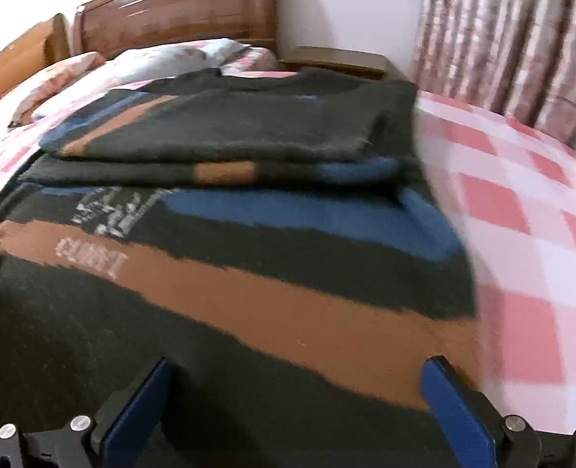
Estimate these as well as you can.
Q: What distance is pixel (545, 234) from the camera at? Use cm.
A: Roughly 18.3 cm
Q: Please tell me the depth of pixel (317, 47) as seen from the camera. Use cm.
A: Roughly 147.7 cm
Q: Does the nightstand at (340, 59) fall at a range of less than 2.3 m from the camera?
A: Yes
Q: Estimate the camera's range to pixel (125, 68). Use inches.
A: Roughly 33.9 in
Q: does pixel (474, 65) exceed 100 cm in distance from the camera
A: No
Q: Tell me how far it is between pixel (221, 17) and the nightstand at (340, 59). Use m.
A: Roughly 0.718 m
